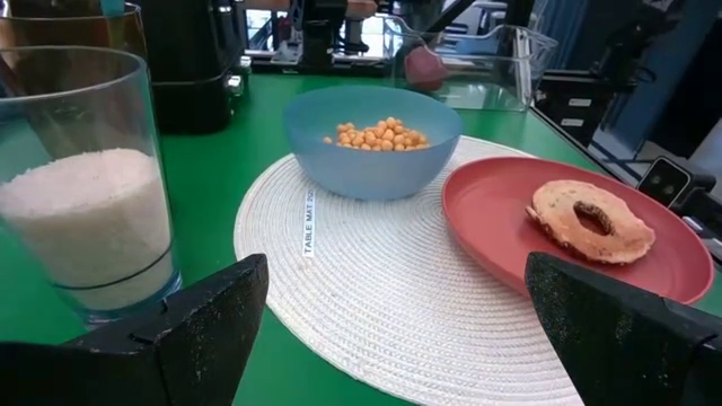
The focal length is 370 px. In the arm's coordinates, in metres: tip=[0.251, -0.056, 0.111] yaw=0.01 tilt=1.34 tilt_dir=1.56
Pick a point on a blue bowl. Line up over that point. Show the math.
Blue bowl: pixel (369, 175)
Spot straight below the gripper: below the picture
Gap right in the picture ≈ 0.000 m
Gap up in the picture ≈ 0.190 m
Picture right, in the arm's axes = (cos(yaw), sin(yaw)) = (cos(0.01), sin(0.01)) = (1.000, 0.010)
Picture up, in the arm's axes = (-sin(yaw), cos(yaw)) = (-0.010, 1.000)
Move = gap right · picture right + gap up · picture up = 0.000 · (1.000, 0.010) + 0.190 · (-0.010, 1.000) = (-0.002, 0.190) m
Goal = tip + move = (0.251, -0.056) + (-0.002, 0.190) = (0.249, 0.134) m
Length of the move = √((-0.002)² + 0.190²) = 0.190 m
Lined up already (within 0.02 m)? 0.190 ≥ 0.02, so no
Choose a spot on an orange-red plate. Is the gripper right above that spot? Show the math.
Orange-red plate: pixel (490, 187)
Spot straight below the gripper: below the picture
Gap right in the picture ≈ 0.123 m
Gap up in the picture ≈ 0.232 m
Picture right, in the arm's axes = (cos(yaw), sin(yaw)) = (cos(0.01), sin(0.01)) = (1.000, 0.010)
Picture up, in the arm's axes = (-sin(yaw), cos(yaw)) = (-0.010, 1.000)
Move = gap right · picture right + gap up · picture up = 0.123 · (1.000, 0.010) + 0.232 · (-0.010, 1.000) = (0.121, 0.233) m
Goal = tip + move = (0.251, -0.056) + (0.121, 0.233) = (0.372, 0.177) m
Length of the move = √(0.121² + 0.233²) = 0.263 m
Lined up (within 0.02 m)? 0.263 ≥ 0.02, so no
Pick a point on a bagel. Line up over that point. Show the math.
Bagel: pixel (568, 201)
Spot straight below the gripper: below the picture
Gap right in the picture ≈ 0.179 m
Gap up in the picture ≈ 0.191 m
Picture right, in the arm's axes = (cos(yaw), sin(yaw)) = (cos(0.01), sin(0.01)) = (1.000, 0.010)
Picture up, in the arm's axes = (-sin(yaw), cos(yaw)) = (-0.010, 1.000)
Move = gap right · picture right + gap up · picture up = 0.179 · (1.000, 0.010) + 0.191 · (-0.010, 1.000) = (0.177, 0.193) m
Goal = tip + move = (0.251, -0.056) + (0.177, 0.193) = (0.428, 0.137) m
Length of the move = √(0.177² + 0.193²) = 0.262 m
Lined up already (within 0.02 m)? 0.262 ≥ 0.02, so no
